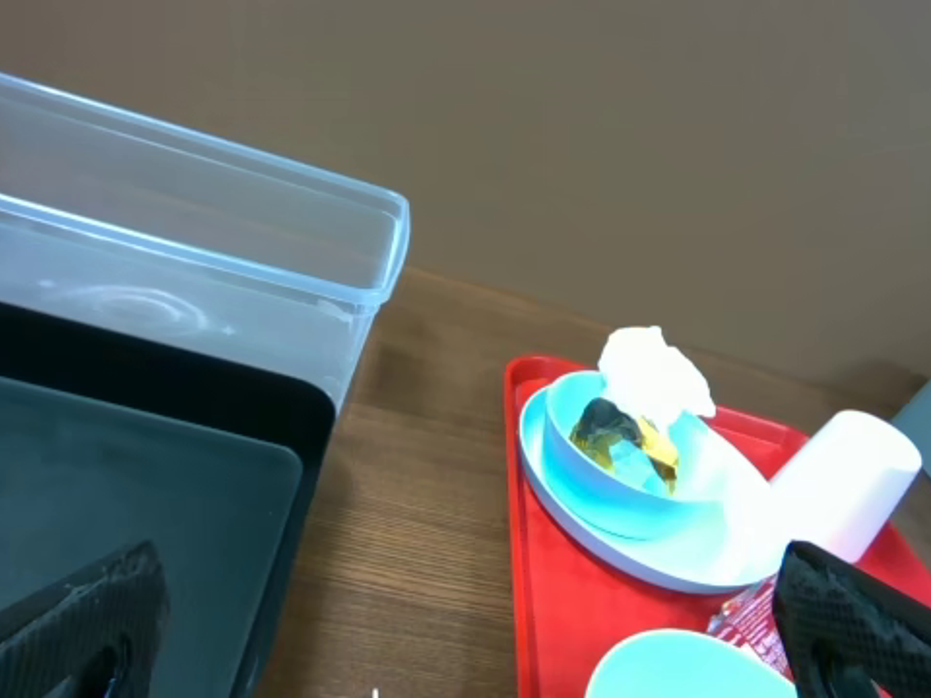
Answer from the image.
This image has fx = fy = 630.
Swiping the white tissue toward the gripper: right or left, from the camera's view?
Left
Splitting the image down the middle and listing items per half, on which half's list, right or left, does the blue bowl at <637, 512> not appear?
Left
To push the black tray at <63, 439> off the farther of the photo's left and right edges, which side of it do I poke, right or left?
Left
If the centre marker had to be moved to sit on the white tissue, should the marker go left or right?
Right
